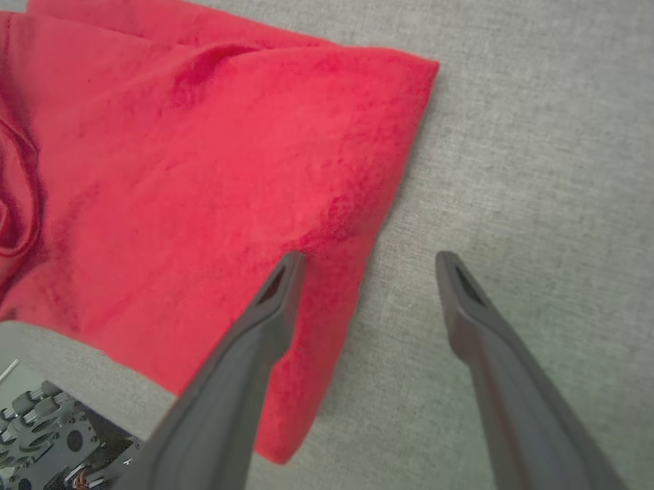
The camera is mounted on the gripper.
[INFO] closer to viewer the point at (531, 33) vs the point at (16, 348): point at (531, 33)
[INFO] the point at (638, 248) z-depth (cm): 10
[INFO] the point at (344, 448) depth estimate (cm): 14
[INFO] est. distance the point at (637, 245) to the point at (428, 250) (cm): 7
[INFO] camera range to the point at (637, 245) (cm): 10
